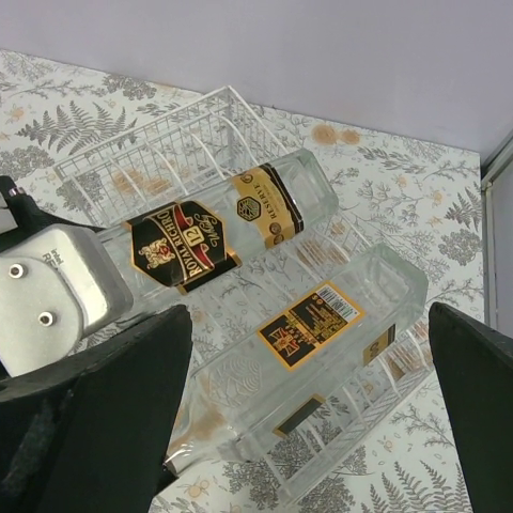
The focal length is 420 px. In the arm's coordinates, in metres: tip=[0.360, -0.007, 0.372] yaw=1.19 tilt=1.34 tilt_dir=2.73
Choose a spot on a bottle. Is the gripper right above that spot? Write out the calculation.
Bottle: pixel (260, 389)
Where the gripper would land: (279, 391)
Error right in the picture ~ -0.013 m
Error up in the picture ~ 0.001 m
Picture right, in the arm's axes = (cos(yaw), sin(yaw)) = (cos(1.19), sin(1.19)) = (0.372, 0.928)
Picture up, in the arm's axes = (-sin(yaw), cos(yaw)) = (-0.928, 0.372)
Move = error right * picture right + error up * picture up = -0.013 * (0.372, 0.928) + 0.001 * (-0.928, 0.372) = (-0.006, -0.012) m
New position = tip + move = (0.360, -0.007) + (-0.006, -0.012) = (0.354, -0.019) m
Distance to move = sqrt((-0.006)**2 + (-0.012)**2) = 0.013 m
Lined up (within 0.02 m)? 0.013 < 0.02, so yes
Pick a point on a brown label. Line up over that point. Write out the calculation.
Brown label: pixel (267, 205)
Where the gripper would land: (279, 391)
Error right in the picture ~ -0.015 m
Error up in the picture ~ 0.131 m
Picture right, in the arm's axes = (cos(yaw), sin(yaw)) = (cos(1.19), sin(1.19)) = (0.372, 0.928)
Picture up, in the arm's axes = (-sin(yaw), cos(yaw)) = (-0.928, 0.372)
Move = error right * picture right + error up * picture up = -0.015 * (0.372, 0.928) + 0.131 * (-0.928, 0.372) = (-0.127, 0.035) m
New position = tip + move = (0.360, -0.007) + (-0.127, 0.035) = (0.233, 0.028) m
Distance to move = sqrt((-0.127)**2 + 0.035**2) = 0.132 m
Lined up before the move (within 0.02 m)? 0.132 >= 0.02, so no
